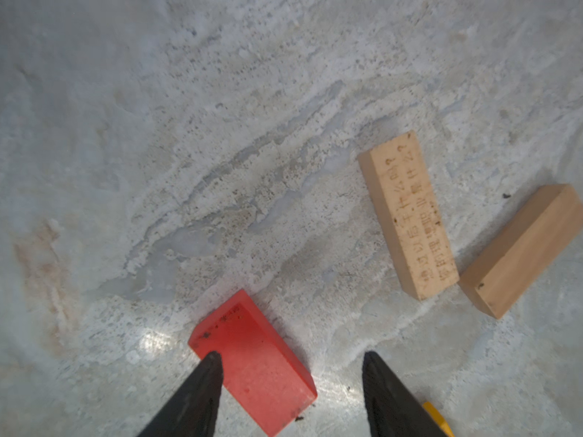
Find the real distance, not the image one, between the spot at pixel 563,200 and the spot at pixel 369,16.
(A) 4 centimetres
(B) 25 centimetres
(C) 13 centimetres
(D) 7 centimetres
(C)
Is the spot at pixel 580,120 at less than 30 centimetres from the camera?
(A) Yes
(B) No
(A)
Distance from camera: which is greater, the spot at pixel 4,180 or the spot at pixel 563,200?
(A) the spot at pixel 4,180
(B) the spot at pixel 563,200
(B)
quick q: the spot at pixel 369,16 under 5 centimetres from the cam?
(A) No
(B) Yes
(A)
